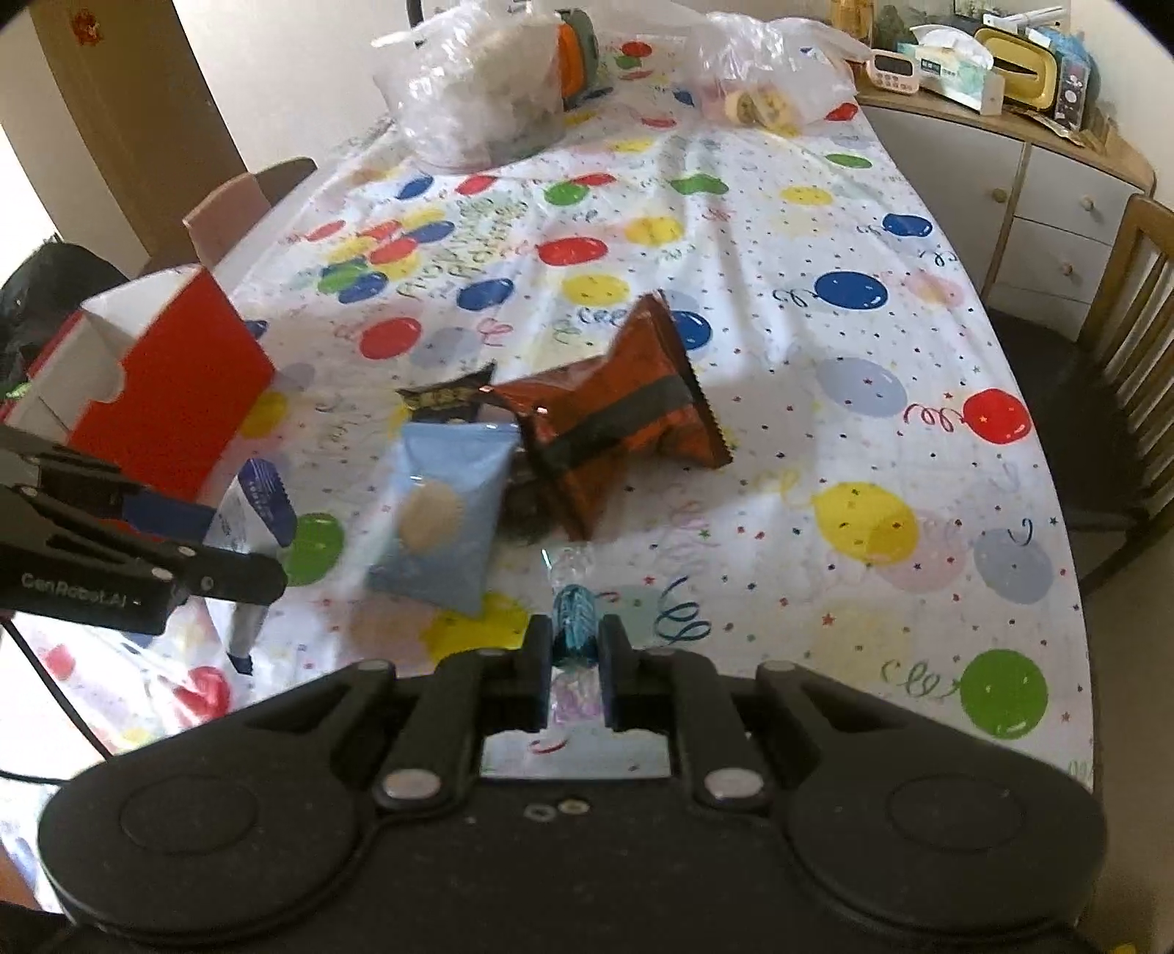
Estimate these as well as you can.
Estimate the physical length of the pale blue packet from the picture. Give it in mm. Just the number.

78

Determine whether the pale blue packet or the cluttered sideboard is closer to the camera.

pale blue packet

